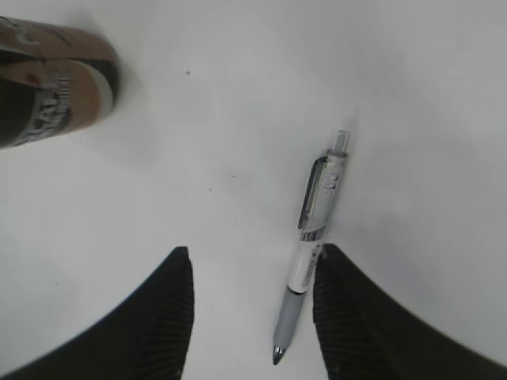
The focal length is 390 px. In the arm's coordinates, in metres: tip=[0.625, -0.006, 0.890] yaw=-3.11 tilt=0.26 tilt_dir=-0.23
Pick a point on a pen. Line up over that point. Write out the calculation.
Pen: pixel (326, 174)
Spot straight below the gripper: (294, 158)
Error right in the image ≈ 0.018 m
Error up in the image ≈ -0.007 m
Image right, in the arm's axes = (cos(yaw), sin(yaw)) = (cos(-3.11), sin(-3.11)) = (-1.000, -0.032)
Image up, in the arm's axes = (-sin(yaw), cos(yaw)) = (0.032, -1.000)
Move = error right × image right + error up × image up = 0.018 × (-1.000, -0.032) + (-0.007) × (0.032, -1.000) = (-0.018, 0.006) m
New position = tip + move = (0.625, -0.006) + (-0.018, 0.006) = (0.607, 0.000) m
Distance to move = √((-0.018)² + 0.006²) = 0.019 m
Lined up before moving (within 0.02 m)? 0.019 < 0.02, so yes
